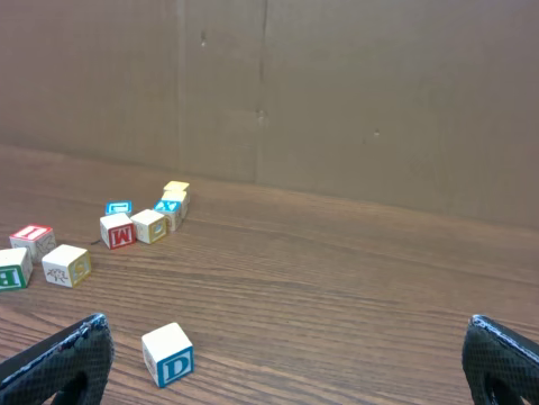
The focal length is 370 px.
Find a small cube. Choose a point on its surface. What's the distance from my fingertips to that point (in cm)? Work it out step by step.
Where the fingertips would meet: at (284, 335), depth ~ 9.5 cm
Small cube: at (167, 347), depth ~ 27.8 cm
Ahead = object depth - fingertip depth = 27.8 - 9.5 = 18.3 cm
Right of the fingertips ~ -9.0 cm
Down from the fingertips ~ 7.7 cm
Straight-line distance = sqrt(ahead**2 + right**2 + down**2) = sqrt(18.3**2 + (-9.0)**2 + 7.7**2) = 21.8 cm
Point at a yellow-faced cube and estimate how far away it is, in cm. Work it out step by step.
Location: (149, 221)
Edge pixels: (145, 209), (156, 241)
Span in the image = sqrt((156 - 145)**2 + (241 - 209)**2) = 34 px
Real span ~ 4.3 cm
Depth = focal length * real span / span in the image = 370 * 4.3 / 34 = 46.8 cm
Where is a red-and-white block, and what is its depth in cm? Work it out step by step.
Location: (117, 225)
Edge pixels: (113, 214), (121, 246)
Span in the image = sqrt((121 - 113)**2 + (246 - 214)**2) = 33 px
Real span ~ 4.0 cm
Depth = focal length * real span / span in the image = 370 * 4.0 / 33 = 44.8 cm
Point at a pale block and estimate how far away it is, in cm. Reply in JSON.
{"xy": [33, 237], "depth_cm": 39.1}
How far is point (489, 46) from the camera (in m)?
0.496
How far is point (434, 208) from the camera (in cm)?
60.0
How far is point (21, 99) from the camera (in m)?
0.692
